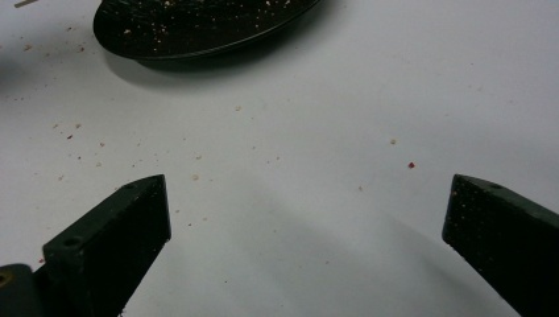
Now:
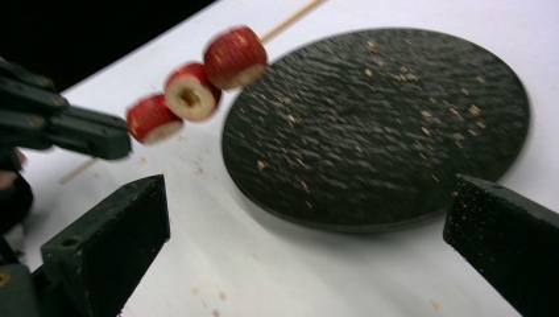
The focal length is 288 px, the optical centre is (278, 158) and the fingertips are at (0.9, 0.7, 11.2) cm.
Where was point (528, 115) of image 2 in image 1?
out of view
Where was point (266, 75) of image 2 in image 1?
out of view
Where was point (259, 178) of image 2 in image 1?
[123, 39]
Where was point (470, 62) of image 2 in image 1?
out of view
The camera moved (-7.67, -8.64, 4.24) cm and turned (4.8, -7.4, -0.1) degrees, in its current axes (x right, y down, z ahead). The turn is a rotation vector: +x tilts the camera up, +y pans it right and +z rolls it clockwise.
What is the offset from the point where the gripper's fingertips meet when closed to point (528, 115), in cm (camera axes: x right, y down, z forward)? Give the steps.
Same point in image 1: out of view, so can't triangulate
Estimated depth ≈ 16.3 cm
Right of the camera ≈ 14.3 cm
Down from the camera ≈ -2.4 cm
Offset = (right, down, depth) - fingertips = (14.3, -2.4, 16.3) - (0.9, 0.7, 11.2) = (13.4, -3.1, 5.1) cm
Would the fingertips close on that exact spot? no
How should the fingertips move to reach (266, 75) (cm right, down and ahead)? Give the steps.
Same point in image 1: out of view, so can't triangulate
Estimated depth ≈ 27.1 cm
Right of the camera = (x - centre x) · depth / focal length = (266 - 278) · 27.1 / 288 = -1.1 cm
Down from the camera = (y - centre y) · depth / focal length = (75 - 158) · 27.1 / 288 = -7.8 cm
Offset = (right, down, depth) - fingertips = (-1.1, -7.8, 27.1) - (0.9, 0.7, 11.2) = (-2.0, -8.5, 15.9) cm
Would the fingertips close on that exact spot? no
